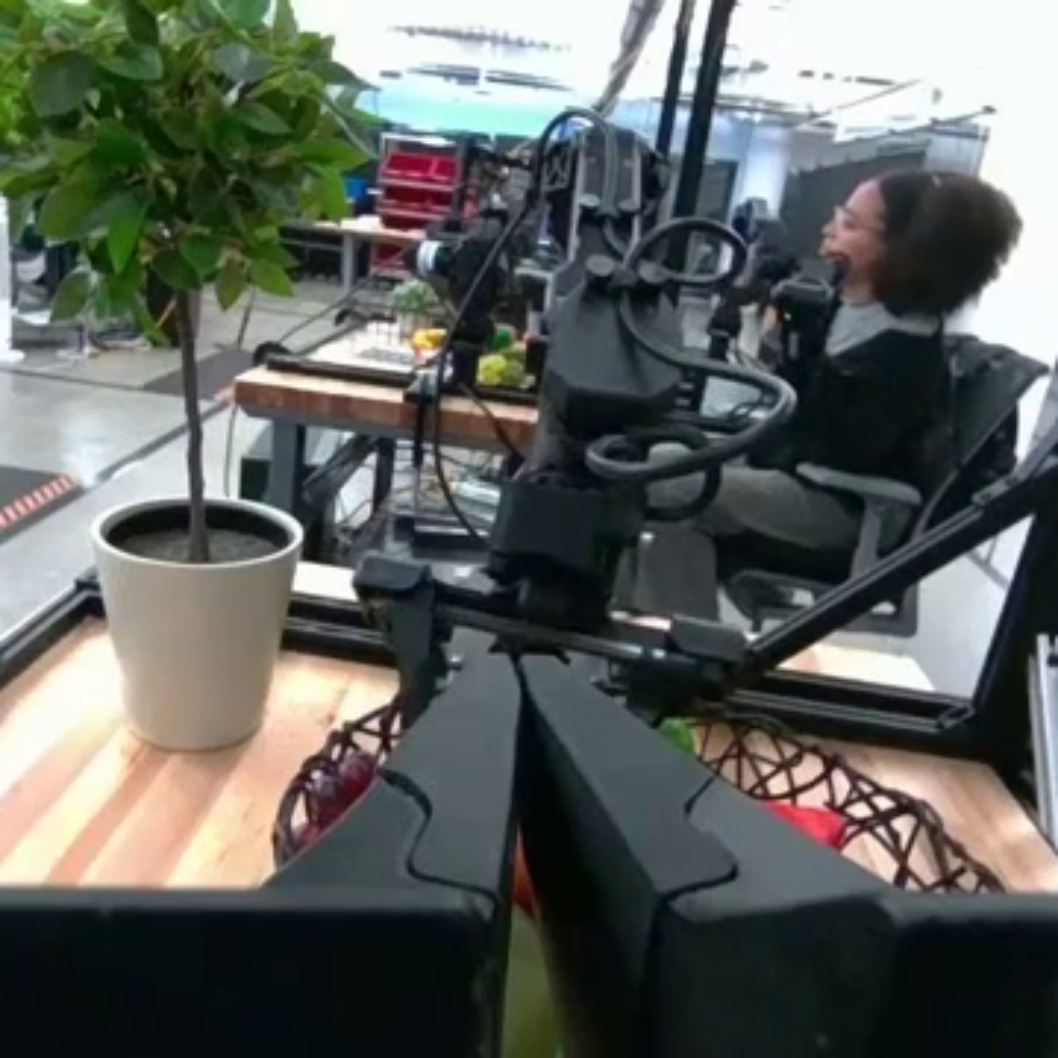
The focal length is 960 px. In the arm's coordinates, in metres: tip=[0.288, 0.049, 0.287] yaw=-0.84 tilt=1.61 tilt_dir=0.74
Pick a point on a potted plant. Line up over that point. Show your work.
Potted plant: at (166, 119)
Going straight down, the gripper lands: below the picture
Error right in the picture ≈ -0.157 m
Error up in the picture ≈ 0.393 m
Picture right, in the arm's axes = (cos(yaw), sin(yaw)) = (cos(-0.84), sin(-0.84)) = (0.667, -0.745)
Picture up, in the arm's axes = (-sin(yaw), cos(yaw)) = (0.745, 0.667)
Move = error right · picture right + error up · picture up = -0.157 · (0.667, -0.745) + 0.393 · (0.745, 0.667) = (0.188, 0.379) m
Target = tip + move = (0.288, 0.049) + (0.188, 0.379) = (0.476, 0.428) m
Length of the move = √(0.188² + 0.379²) = 0.423 m
Already lined up (within 0.02 m)? 0.423 ≥ 0.02, so no
